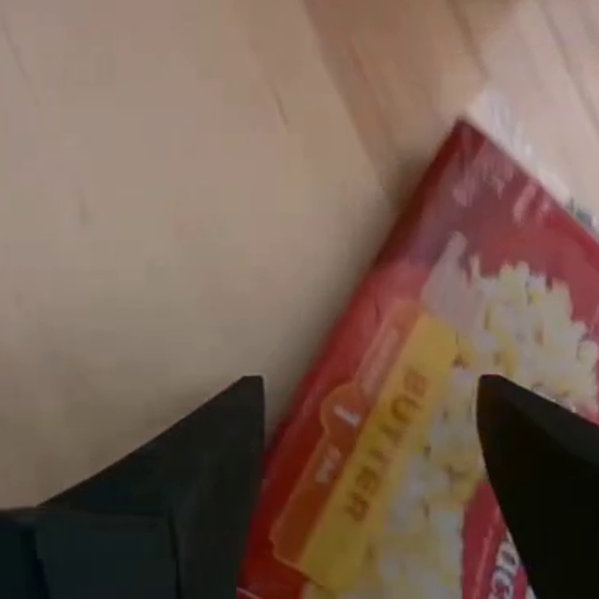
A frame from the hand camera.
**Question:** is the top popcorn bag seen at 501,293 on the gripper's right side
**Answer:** yes

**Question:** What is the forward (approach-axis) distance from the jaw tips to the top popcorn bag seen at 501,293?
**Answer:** 3.9 centimetres

